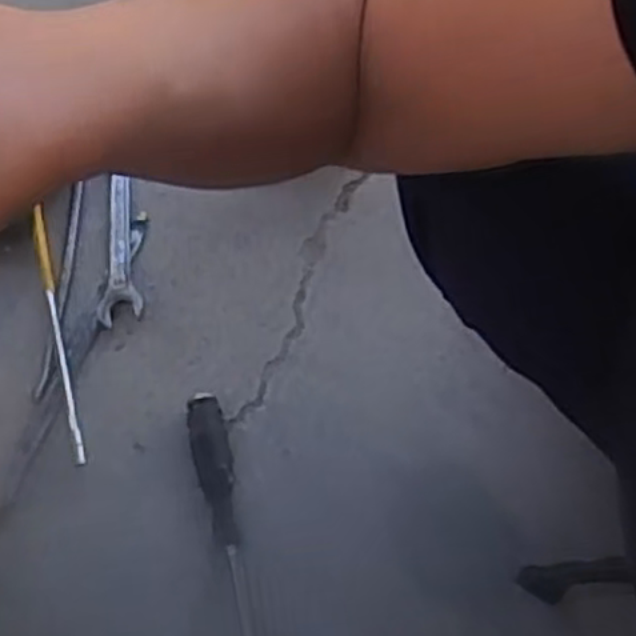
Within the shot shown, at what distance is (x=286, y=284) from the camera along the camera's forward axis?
2.605 feet

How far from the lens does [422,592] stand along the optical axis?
731mm

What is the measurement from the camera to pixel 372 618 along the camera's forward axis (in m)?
0.726

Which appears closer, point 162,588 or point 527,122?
point 527,122

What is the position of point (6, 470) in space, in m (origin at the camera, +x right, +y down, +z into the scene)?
(-0.254, 0.123, 0.738)

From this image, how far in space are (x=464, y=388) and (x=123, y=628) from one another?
321mm

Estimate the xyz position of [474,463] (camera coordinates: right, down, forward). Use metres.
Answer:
(0.115, 0.108, 0.750)

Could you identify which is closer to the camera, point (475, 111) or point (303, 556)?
point (475, 111)

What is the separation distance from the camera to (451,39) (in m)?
0.332

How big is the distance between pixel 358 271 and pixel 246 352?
0.117 m

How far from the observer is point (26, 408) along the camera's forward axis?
753 mm

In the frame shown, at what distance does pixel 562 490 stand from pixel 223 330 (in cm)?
28.6

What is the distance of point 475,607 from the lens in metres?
0.726

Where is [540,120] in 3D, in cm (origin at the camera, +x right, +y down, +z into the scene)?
(7.8, -7.1, 33.5)

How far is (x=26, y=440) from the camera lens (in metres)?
0.747

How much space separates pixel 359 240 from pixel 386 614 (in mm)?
291

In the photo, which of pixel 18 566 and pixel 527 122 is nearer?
pixel 527 122

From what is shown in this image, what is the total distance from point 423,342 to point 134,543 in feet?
0.922

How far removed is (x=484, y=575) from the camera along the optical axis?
730 mm

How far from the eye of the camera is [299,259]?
2.613 feet

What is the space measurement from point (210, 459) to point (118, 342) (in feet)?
0.424
